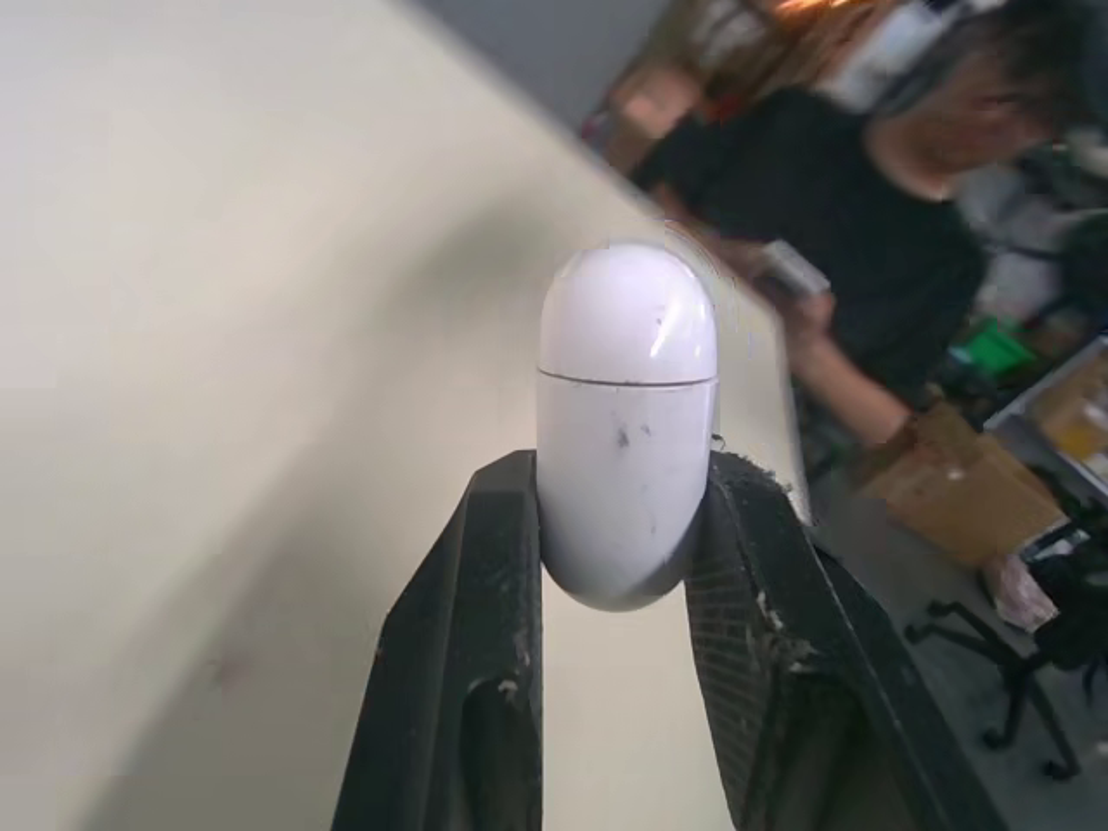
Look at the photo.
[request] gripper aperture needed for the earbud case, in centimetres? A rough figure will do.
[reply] approx. 2 centimeters
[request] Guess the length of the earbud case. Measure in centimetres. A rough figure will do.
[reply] approx. 4 centimeters
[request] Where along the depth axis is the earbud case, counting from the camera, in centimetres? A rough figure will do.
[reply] approx. 7 centimeters
